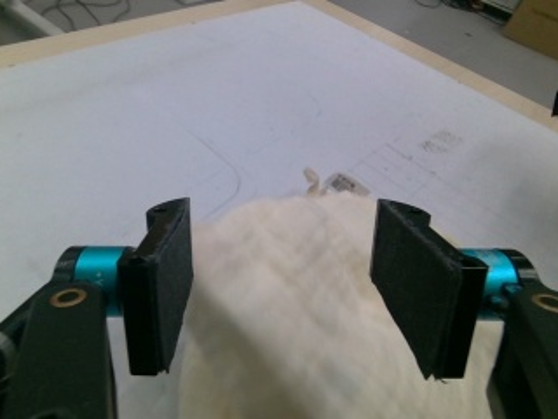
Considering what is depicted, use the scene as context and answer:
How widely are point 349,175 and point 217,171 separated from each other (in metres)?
0.104

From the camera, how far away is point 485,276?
0.073 metres

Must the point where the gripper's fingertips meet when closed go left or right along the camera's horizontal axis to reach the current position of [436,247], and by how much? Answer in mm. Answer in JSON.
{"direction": "right", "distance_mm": 32}

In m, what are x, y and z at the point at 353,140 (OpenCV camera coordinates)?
(0.064, -0.060, 0.338)

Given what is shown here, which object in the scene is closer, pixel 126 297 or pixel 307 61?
pixel 126 297

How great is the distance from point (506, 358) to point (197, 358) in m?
0.141

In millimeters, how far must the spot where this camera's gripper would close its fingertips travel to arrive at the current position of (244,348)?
91

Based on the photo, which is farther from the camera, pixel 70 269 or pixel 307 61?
pixel 307 61

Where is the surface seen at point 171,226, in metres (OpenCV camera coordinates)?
(-0.025, 0.004, 0.085)

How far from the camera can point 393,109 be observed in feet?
1.286

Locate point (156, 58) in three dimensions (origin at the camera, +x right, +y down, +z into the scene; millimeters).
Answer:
(-121, -148, 361)

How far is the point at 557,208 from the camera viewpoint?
1.100ft

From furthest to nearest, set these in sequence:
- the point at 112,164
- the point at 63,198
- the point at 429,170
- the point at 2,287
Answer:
1. the point at 429,170
2. the point at 112,164
3. the point at 63,198
4. the point at 2,287

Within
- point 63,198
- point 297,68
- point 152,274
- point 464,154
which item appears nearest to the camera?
point 152,274

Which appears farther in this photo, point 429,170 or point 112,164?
point 429,170

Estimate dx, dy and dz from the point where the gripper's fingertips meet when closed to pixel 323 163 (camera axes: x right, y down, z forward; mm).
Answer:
(35, -45, 194)

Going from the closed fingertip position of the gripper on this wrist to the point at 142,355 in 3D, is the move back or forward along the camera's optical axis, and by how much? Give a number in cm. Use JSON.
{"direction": "back", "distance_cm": 4.2}

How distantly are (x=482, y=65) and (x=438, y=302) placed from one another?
2.660 meters

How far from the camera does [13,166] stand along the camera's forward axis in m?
0.234

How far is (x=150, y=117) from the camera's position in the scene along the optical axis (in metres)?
0.298

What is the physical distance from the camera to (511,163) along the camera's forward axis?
369mm

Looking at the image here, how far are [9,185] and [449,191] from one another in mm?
321

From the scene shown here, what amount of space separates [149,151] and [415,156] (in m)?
0.226

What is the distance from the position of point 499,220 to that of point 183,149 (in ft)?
0.818

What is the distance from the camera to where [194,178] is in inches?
10.38

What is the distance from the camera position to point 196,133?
11.70 inches

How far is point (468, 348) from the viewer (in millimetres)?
76
